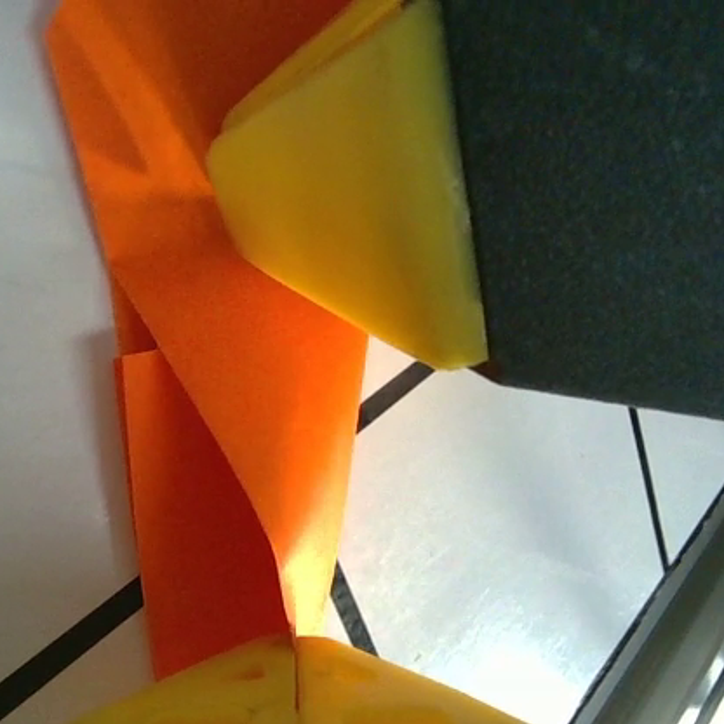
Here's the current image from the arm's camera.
Query: sideways move needed to align with the twisted orange strip located at <248, 383> in cm? Answer in JSON. Positive means right.
Result: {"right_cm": -0.6}
Query: The twisted orange strip located at <248, 383> — how far ahead of the fingertips along the approach axis in cm? Answer in JSON.
Result: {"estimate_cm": 1.6}
